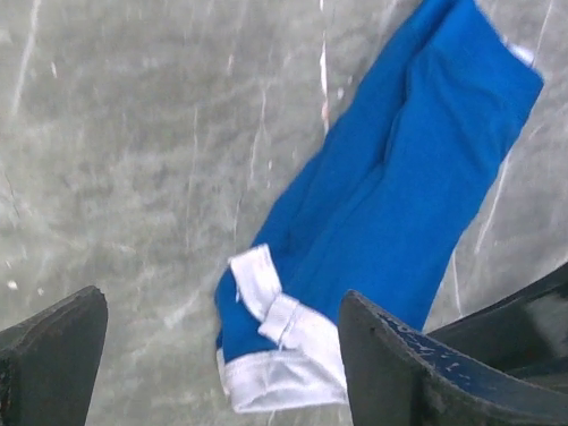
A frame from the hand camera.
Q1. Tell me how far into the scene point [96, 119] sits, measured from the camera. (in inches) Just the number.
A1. 7.9

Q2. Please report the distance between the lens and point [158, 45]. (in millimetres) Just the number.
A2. 211

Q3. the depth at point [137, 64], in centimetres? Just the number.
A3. 20.7

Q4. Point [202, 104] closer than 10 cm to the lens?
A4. No.

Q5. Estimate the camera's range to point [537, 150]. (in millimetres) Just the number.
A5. 312

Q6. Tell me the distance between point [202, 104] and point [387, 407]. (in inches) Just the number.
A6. 6.3

